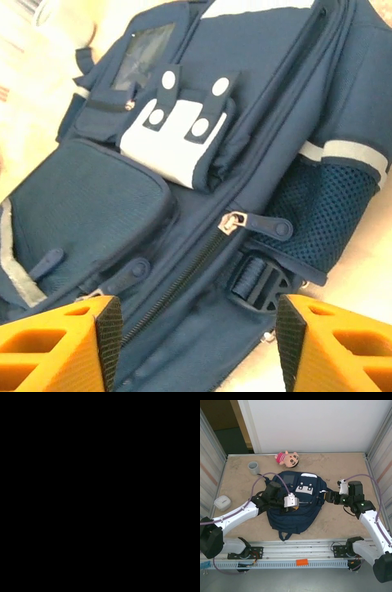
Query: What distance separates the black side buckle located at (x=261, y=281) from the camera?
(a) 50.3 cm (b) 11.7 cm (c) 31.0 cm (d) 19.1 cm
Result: d
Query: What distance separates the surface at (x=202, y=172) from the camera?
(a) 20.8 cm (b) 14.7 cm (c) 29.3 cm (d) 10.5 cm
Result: a
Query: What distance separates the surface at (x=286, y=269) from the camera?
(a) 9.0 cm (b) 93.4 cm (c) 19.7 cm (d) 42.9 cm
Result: c
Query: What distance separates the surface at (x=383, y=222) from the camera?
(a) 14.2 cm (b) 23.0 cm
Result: b
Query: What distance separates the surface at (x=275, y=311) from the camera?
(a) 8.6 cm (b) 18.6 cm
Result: b
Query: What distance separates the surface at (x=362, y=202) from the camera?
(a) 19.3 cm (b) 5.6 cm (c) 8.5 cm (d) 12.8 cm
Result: a
